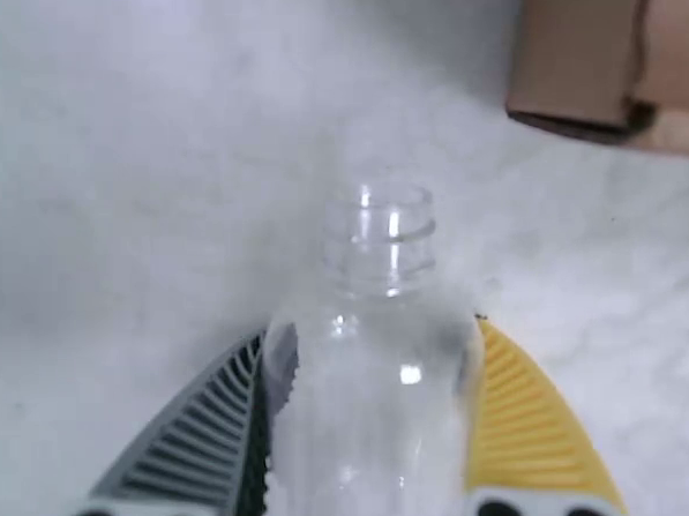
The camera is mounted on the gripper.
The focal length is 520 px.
Say how far the cardboard box at [583, 70] is from the spot at pixel [147, 490].

around 9.7 cm

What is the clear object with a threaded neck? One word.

Bottle

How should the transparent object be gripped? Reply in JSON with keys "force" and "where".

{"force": "gentle", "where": "around the sides of the body"}

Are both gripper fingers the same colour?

No, one is dark grey and the other is yellow.

